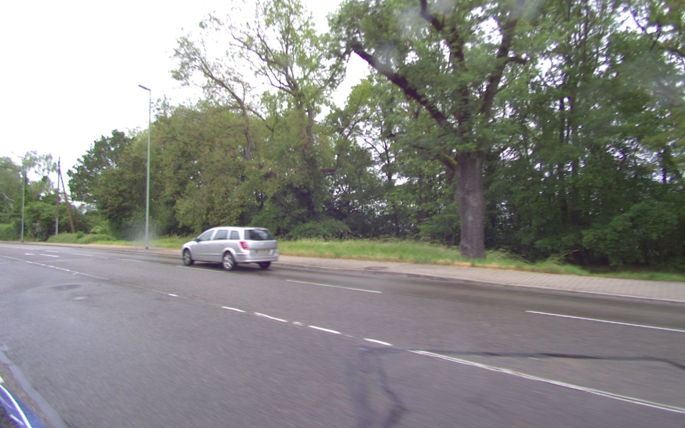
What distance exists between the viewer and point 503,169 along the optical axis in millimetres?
28835

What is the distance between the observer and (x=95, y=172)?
48.7 meters

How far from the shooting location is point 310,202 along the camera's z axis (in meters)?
32.9

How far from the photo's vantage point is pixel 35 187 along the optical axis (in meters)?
56.7

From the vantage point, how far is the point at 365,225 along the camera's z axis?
2119 inches

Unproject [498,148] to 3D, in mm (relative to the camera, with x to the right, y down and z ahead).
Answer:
(6198, -2511, 15731)

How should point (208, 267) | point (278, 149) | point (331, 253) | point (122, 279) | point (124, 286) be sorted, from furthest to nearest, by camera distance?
1. point (278, 149)
2. point (331, 253)
3. point (208, 267)
4. point (122, 279)
5. point (124, 286)

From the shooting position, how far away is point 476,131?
14.9 m

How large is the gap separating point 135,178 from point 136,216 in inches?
172

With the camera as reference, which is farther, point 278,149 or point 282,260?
point 278,149

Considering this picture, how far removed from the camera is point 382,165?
146 ft

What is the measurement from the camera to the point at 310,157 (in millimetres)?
29333

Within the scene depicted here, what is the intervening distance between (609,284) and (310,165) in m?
23.2

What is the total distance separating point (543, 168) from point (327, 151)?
15.2m

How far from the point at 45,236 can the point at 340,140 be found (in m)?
40.6

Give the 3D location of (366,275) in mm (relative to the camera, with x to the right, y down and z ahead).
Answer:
(740, 1870, 12104)

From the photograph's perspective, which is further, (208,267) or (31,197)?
(31,197)

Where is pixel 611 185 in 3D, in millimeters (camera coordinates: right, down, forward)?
(15856, -1658, 23630)

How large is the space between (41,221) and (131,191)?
12917 millimetres

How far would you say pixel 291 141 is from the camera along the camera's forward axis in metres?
30.3

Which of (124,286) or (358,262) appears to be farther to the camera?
(358,262)

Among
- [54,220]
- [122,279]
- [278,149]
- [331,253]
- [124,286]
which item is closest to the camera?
[124,286]

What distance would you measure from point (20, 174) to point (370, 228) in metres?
50.8
